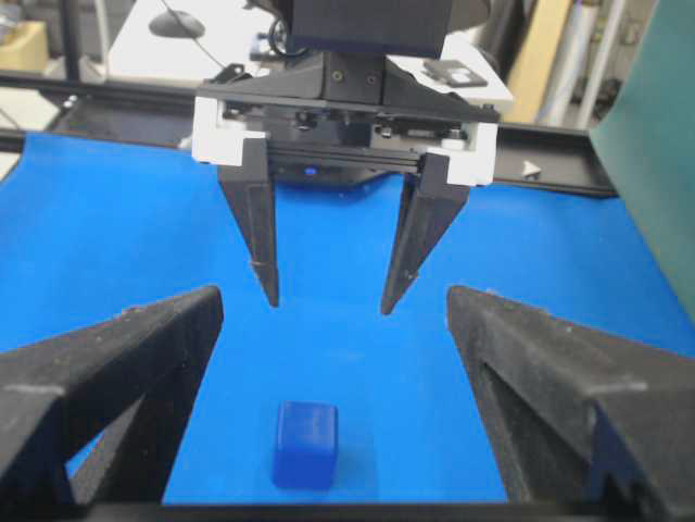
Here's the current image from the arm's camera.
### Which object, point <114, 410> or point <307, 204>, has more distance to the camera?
Point <307, 204>

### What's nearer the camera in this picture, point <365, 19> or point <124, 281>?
Point <365, 19>

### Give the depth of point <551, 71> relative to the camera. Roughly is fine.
3322 millimetres

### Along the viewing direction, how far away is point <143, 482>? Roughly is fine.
120 millimetres

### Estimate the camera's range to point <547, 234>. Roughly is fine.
762 millimetres

